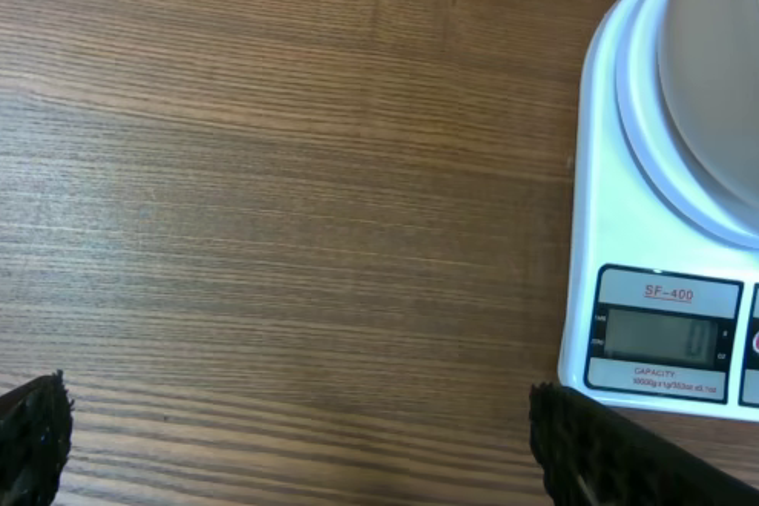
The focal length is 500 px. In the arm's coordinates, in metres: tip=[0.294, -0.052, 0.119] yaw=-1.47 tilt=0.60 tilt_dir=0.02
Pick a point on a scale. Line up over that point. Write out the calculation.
Scale: at (684, 327)
Going straight down, the gripper lands at: (294, 347)
Error right in the picture ≈ 0.172 m
Error up in the picture ≈ 0.011 m
Picture right, in the arm's axes = (cos(yaw), sin(yaw)) = (cos(-1.47), sin(-1.47)) = (0.101, -0.995)
Picture up, in the arm's axes = (-sin(yaw), cos(yaw)) = (0.995, 0.101)
Move = error right × picture right + error up × picture up = 0.172 × (0.101, -0.995) + 0.011 × (0.995, 0.101) = (0.028, -0.170) m
Goal = tip + move = (0.294, -0.052) + (0.028, -0.170) = (0.322, -0.222) m
Length of the move = √(0.028² + (-0.170)²) = 0.172 m
Lined up before moving (within 0.02 m)? 0.172 ≥ 0.02, so no
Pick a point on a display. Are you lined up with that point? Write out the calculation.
Display: at (653, 338)
Going straight down, the gripper lands at: (294, 347)
Error right in the picture ≈ 0.158 m
Error up in the picture ≈ 0.006 m
Picture right, in the arm's axes = (cos(yaw), sin(yaw)) = (cos(-1.47), sin(-1.47)) = (0.101, -0.995)
Picture up, in the arm's axes = (-sin(yaw), cos(yaw)) = (0.995, 0.101)
Move = error right × picture right + error up × picture up = 0.158 × (0.101, -0.995) + 0.006 × (0.995, 0.101) = (0.022, -0.157) m
Goal = tip + move = (0.294, -0.052) + (0.022, -0.157) = (0.316, -0.209) m
Length of the move = √(0.022² + (-0.157)²) = 0.159 m
Lined up (within 0.02 m)? 0.159 ≥ 0.02, so no
